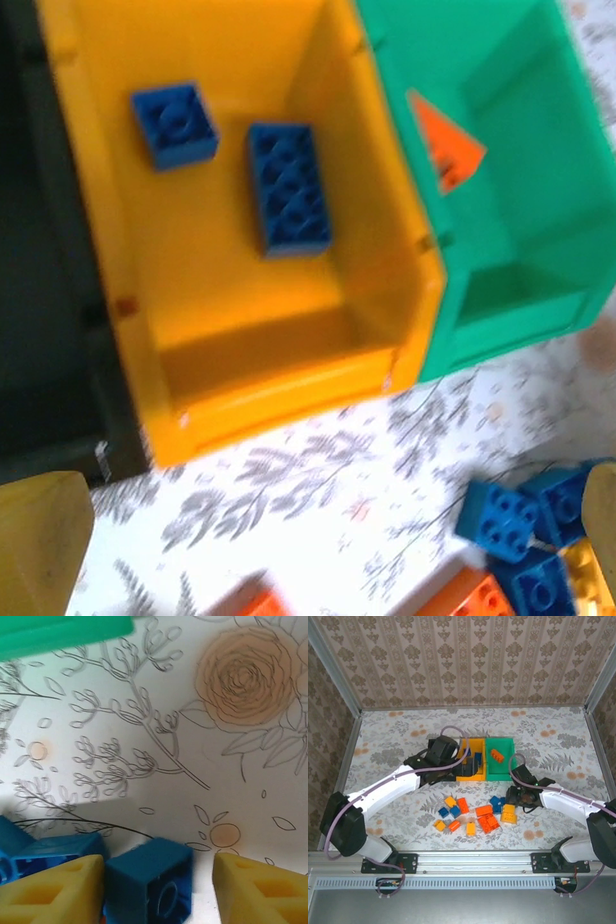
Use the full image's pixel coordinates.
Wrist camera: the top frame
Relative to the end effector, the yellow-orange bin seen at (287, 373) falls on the left.
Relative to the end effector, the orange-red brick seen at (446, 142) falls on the right.
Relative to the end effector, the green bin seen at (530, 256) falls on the right.
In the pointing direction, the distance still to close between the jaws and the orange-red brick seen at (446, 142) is 21.1cm.
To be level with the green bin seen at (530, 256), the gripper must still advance 21.4cm.
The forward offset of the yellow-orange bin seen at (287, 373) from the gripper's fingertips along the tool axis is 10.6cm.
